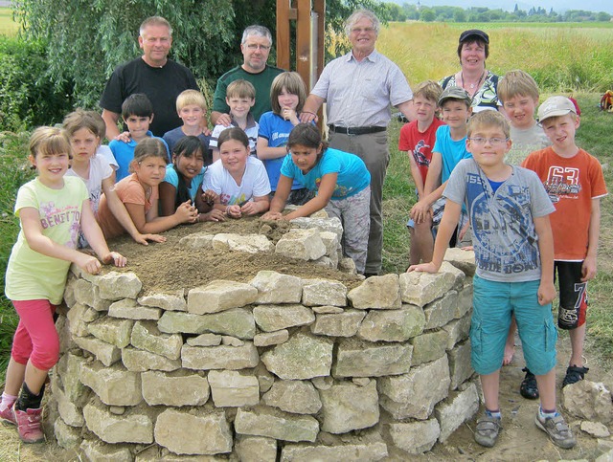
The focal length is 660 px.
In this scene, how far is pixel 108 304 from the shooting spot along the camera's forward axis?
11.5 feet

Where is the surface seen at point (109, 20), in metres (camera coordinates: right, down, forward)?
(-2.35, -2.51, 7.91)

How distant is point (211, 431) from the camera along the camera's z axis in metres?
3.34

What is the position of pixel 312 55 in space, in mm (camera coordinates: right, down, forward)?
(64, -1805, 6789)

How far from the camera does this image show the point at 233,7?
8844 millimetres

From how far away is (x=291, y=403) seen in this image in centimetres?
335

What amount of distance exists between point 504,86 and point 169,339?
7.78 ft

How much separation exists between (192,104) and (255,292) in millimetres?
1867

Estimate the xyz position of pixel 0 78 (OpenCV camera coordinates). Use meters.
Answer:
(-4.25, -2.11, 9.20)

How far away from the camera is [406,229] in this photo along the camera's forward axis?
7.06 meters

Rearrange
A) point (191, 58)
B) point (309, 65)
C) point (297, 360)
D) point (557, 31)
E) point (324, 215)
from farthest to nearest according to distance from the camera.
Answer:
point (557, 31) > point (191, 58) > point (309, 65) > point (324, 215) > point (297, 360)

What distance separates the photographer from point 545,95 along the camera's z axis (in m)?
13.8

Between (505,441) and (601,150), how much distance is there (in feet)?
23.4

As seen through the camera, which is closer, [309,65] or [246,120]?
[246,120]

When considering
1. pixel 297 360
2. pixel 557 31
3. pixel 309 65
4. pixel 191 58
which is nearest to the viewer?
pixel 297 360

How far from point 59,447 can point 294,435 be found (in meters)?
1.38

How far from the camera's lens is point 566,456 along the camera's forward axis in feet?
11.4

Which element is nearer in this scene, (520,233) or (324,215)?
(520,233)

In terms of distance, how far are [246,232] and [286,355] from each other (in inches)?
38.9

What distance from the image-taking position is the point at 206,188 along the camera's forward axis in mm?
4395

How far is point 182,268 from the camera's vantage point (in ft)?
11.6

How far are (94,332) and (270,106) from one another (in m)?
2.43

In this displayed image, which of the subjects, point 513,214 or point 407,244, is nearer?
point 513,214
